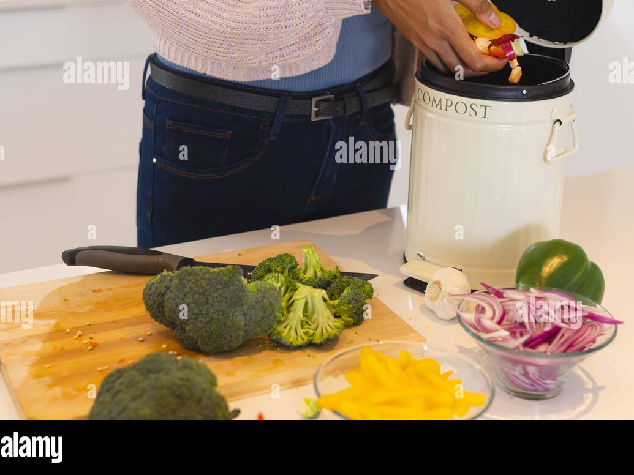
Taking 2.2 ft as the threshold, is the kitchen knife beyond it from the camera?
Yes.
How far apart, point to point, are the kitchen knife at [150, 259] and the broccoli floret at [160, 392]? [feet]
1.1 ft.
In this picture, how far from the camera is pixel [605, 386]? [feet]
4.1 ft.
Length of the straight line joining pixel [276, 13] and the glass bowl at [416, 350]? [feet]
1.3 ft.
